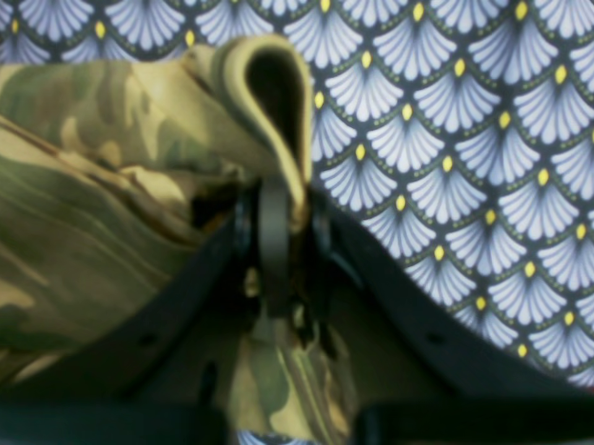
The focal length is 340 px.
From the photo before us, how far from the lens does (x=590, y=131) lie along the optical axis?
0.140 meters

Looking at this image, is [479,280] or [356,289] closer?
[356,289]

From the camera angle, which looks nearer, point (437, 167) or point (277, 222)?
point (277, 222)

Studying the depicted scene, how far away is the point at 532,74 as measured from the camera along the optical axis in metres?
0.138

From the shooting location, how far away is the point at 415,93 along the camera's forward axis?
14.3 centimetres

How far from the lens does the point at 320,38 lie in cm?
14.2

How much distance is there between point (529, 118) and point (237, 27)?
0.128m

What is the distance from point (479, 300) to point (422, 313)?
0.111 meters

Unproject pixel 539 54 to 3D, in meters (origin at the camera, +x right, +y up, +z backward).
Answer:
(0.098, 0.068, -0.137)

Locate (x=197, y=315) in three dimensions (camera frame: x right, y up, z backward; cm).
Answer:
(-1.9, -1.8, -6.5)

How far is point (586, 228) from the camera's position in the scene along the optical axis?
0.482 feet

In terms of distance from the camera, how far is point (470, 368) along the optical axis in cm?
5.2

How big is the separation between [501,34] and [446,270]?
10.1cm

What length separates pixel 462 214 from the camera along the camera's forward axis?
5.91 inches

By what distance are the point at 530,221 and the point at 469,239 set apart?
2.6 centimetres

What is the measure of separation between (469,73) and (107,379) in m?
0.158

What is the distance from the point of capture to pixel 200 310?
0.217ft

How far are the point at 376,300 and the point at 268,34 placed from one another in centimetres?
12.3

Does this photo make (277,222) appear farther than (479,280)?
No

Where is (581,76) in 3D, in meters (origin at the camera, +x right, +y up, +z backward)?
(0.116, 0.059, -0.137)

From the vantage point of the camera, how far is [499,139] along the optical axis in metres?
0.143
